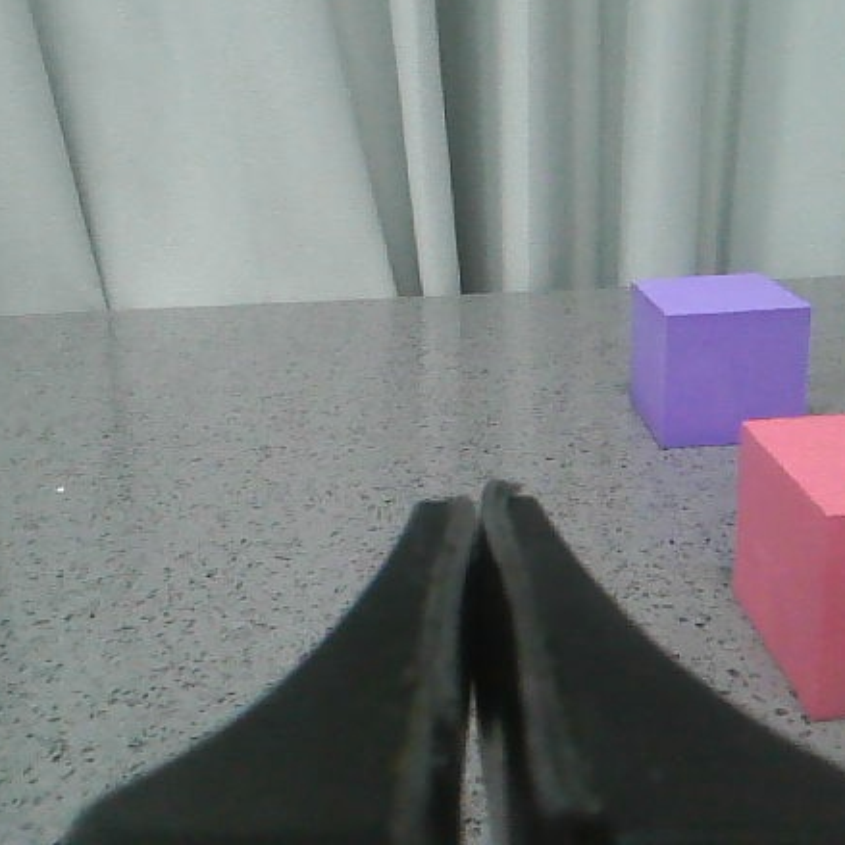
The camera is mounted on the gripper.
Which way does the purple block at (720, 357) travel if it's shoved inward, toward the photo's middle, left or right?
=> left
If the photo were flipped vertically, which side would the purple block at (720, 357) be on, left or right?
=> right
